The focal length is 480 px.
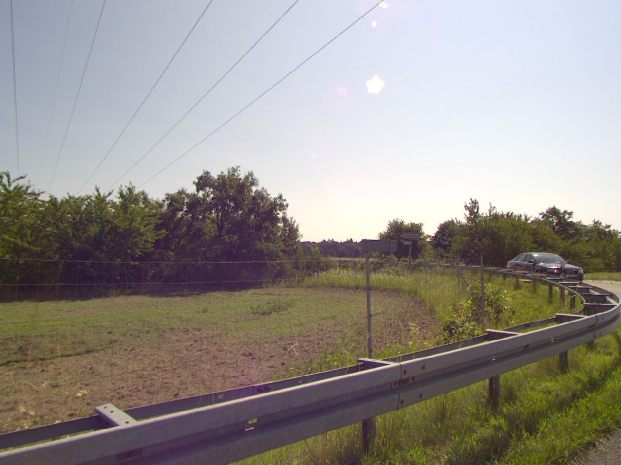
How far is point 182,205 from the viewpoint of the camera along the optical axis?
100ft

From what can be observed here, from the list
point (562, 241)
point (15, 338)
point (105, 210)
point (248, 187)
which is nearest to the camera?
point (15, 338)

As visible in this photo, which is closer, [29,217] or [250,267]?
[29,217]

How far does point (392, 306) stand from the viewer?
19618 millimetres

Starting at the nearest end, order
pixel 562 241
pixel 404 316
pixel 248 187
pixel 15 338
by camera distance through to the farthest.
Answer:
pixel 15 338
pixel 404 316
pixel 248 187
pixel 562 241

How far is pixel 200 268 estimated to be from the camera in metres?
29.3

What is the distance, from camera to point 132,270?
2491 cm

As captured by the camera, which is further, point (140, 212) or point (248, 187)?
point (248, 187)

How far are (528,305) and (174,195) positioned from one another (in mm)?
22103

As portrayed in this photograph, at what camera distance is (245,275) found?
29023mm

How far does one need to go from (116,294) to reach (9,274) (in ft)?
16.7

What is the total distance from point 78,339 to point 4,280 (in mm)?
15593

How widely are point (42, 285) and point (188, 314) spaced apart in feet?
37.7

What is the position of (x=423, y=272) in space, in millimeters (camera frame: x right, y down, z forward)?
(7096, 2428, 31381)

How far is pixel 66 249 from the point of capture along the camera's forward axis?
23.8m

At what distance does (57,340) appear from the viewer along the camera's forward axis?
38.6 ft

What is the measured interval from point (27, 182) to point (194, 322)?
15559 millimetres

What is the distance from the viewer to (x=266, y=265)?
33769 mm

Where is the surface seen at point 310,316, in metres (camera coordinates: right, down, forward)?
(-0.01, 2.76, 16.35)

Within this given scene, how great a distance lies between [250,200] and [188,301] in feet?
37.2

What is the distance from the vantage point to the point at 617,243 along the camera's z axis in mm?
69763

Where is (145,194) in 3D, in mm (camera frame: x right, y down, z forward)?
(-10703, -2376, 30622)

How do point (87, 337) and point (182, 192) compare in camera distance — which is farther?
point (182, 192)
